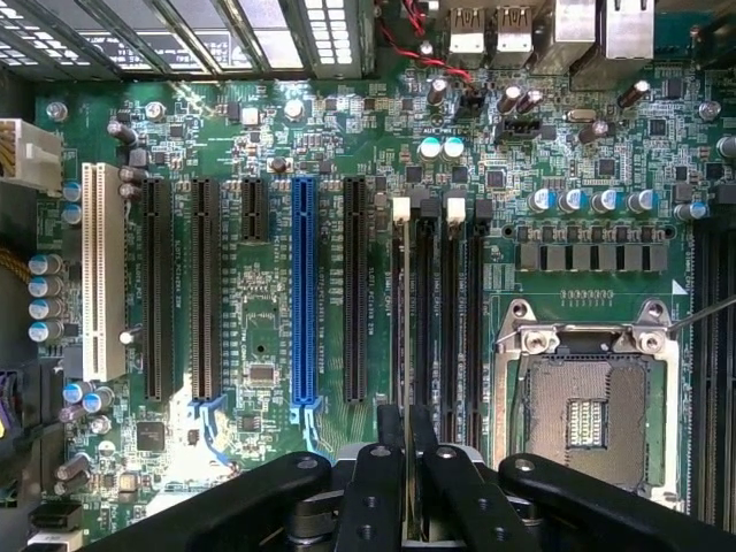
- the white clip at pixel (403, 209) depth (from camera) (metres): 0.169
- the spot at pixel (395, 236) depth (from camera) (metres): 0.184
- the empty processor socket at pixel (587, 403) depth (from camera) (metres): 0.185
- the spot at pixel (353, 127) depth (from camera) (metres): 0.187
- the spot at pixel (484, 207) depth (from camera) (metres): 0.170
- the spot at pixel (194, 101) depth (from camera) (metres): 0.188
